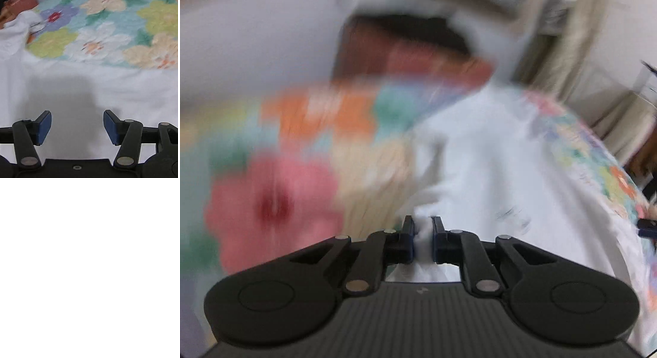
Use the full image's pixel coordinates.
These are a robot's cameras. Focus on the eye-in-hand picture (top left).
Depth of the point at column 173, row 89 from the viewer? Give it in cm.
21.9 cm
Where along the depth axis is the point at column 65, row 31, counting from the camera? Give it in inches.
15.1 in
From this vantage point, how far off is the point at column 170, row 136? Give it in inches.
3.3 in
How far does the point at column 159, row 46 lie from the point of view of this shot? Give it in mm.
280 mm
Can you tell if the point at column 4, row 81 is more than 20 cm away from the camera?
yes
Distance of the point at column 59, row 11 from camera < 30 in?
yes
